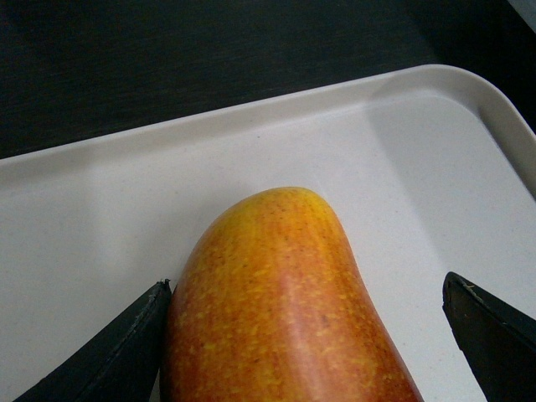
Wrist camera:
The mango near <286, 310> sideways from the fingers: how far?
Answer: Left: 7 millimeters.
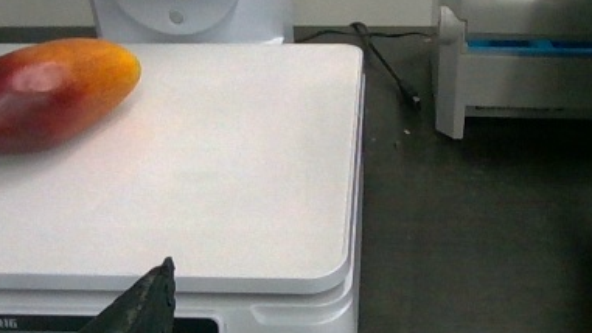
The mango sideways from the fingers: how far?
Answer: Left: 198 millimeters.
